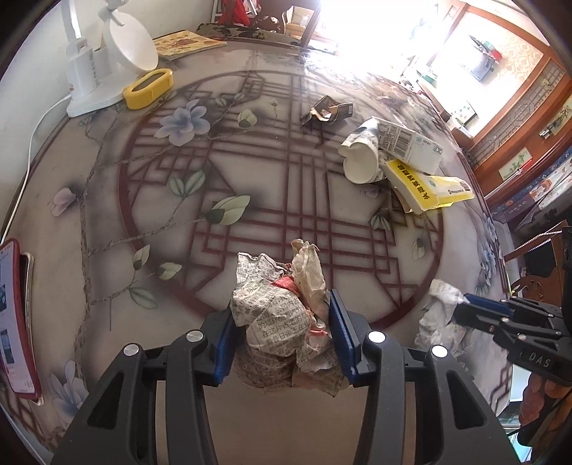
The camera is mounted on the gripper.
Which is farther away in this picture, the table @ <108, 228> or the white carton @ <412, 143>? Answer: the white carton
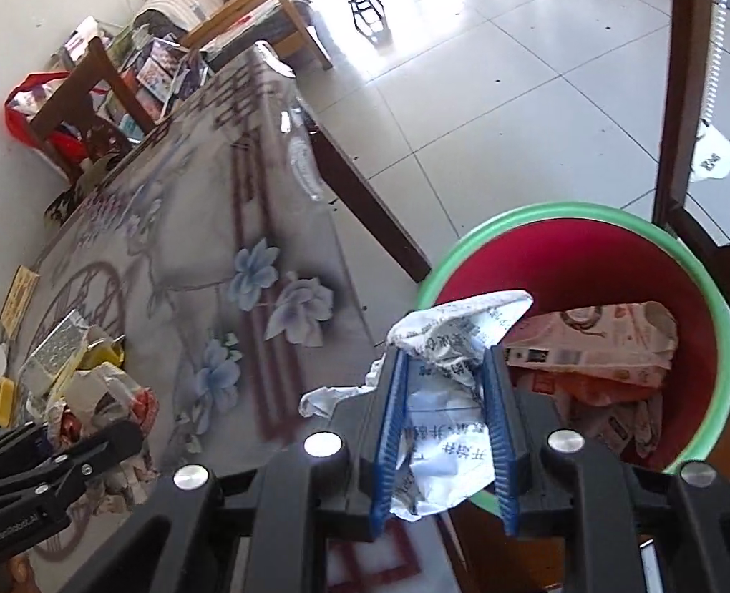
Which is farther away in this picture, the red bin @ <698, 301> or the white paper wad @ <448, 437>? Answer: the red bin
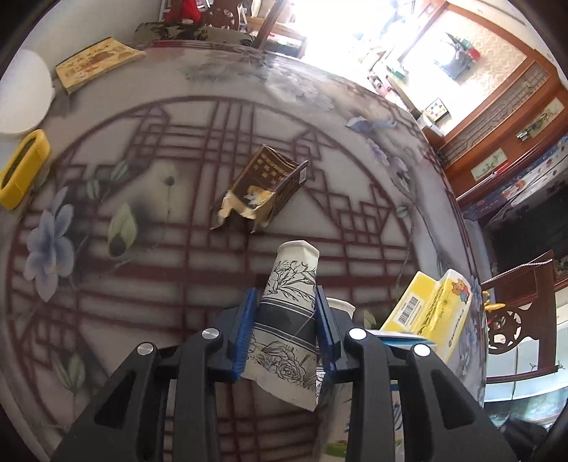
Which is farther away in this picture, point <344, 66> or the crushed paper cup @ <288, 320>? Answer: point <344, 66>
